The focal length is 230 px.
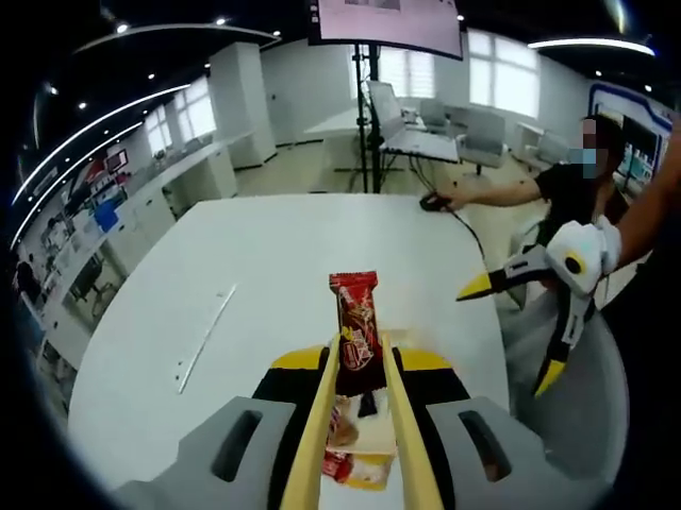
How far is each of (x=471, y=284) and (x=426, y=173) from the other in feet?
8.655

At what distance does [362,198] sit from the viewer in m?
0.741

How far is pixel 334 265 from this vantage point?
0.511 meters

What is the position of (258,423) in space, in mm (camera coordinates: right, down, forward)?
(-32, 55, 51)

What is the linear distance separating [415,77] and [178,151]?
4765mm

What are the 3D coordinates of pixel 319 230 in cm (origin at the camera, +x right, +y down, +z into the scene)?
(-10.4, -6.2, 62.2)

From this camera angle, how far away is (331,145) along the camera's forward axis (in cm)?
223.7

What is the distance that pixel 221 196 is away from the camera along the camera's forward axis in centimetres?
251.0

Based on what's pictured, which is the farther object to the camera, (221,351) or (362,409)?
(221,351)

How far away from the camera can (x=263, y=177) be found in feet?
10.330

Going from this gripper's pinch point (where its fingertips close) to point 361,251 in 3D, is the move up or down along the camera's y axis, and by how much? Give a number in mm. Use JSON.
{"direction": "up", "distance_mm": 53}

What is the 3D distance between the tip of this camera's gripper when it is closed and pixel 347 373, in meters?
0.021

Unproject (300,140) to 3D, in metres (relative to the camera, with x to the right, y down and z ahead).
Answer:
(-1.192, -2.365, 4.251)

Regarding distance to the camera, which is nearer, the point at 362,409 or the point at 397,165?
the point at 362,409

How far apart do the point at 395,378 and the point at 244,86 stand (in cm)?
439.1

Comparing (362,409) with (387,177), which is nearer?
(362,409)

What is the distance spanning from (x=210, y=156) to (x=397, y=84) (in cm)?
340.4

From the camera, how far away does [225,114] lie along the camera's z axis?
3.052 metres

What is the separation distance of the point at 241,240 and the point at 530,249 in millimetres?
703

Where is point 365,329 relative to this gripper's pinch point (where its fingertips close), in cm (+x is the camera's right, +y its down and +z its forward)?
(0.8, -0.4, 0.5)

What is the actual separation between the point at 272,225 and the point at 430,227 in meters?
0.469

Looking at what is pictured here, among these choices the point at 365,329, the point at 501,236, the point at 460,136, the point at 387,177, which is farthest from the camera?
the point at 387,177

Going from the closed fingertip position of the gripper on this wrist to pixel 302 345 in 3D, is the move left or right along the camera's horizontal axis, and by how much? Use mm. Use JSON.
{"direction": "left", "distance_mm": 93}

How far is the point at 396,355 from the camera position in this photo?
94 mm

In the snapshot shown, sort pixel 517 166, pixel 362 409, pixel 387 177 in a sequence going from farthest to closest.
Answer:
pixel 517 166 → pixel 387 177 → pixel 362 409

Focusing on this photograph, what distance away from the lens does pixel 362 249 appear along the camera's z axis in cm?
54.5

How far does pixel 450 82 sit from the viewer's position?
3.035m
